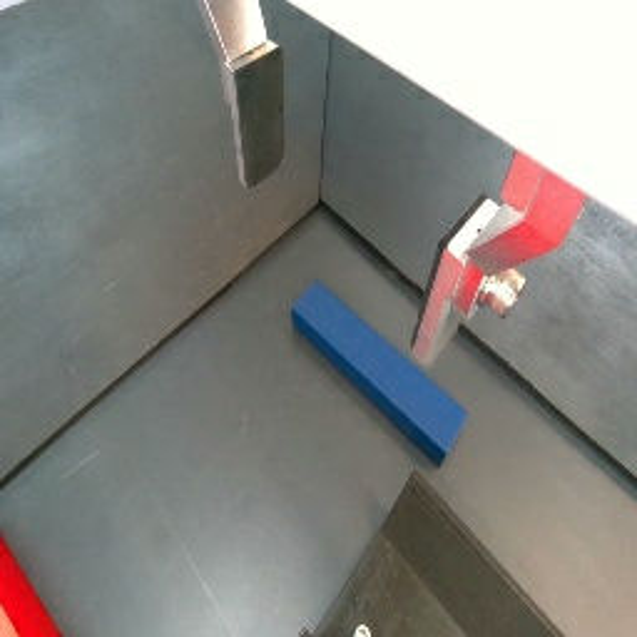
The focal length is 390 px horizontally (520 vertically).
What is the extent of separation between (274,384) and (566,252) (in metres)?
0.240

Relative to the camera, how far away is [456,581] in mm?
236

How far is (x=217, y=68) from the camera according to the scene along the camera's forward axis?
0.340 meters

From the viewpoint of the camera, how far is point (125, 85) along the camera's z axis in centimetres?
30.4

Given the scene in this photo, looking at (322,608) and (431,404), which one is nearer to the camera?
(322,608)

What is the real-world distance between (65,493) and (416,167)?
1.137ft

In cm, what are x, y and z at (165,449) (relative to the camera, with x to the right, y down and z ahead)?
(-11.0, 7.3, 29.5)

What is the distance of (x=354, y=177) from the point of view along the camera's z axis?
0.385 meters

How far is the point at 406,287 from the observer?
36.5 cm

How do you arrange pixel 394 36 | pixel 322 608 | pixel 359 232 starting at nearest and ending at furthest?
pixel 394 36
pixel 322 608
pixel 359 232

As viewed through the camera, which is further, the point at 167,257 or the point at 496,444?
the point at 167,257

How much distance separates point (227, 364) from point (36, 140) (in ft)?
0.608

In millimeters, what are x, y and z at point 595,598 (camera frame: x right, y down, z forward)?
(184, 134, 249)

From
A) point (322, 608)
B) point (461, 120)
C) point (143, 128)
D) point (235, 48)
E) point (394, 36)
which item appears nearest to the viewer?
point (394, 36)

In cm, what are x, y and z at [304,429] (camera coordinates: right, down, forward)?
(-0.5, 6.3, 30.2)

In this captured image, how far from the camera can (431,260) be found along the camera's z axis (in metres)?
0.346

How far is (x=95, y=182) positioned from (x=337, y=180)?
21.7 centimetres

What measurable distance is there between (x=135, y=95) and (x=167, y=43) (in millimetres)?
44

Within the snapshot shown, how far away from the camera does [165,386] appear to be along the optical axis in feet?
1.043

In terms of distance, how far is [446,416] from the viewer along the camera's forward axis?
28.4 cm

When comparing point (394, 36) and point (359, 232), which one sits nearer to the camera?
point (394, 36)

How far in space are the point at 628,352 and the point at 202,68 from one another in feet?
1.222

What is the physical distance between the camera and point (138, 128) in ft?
1.017
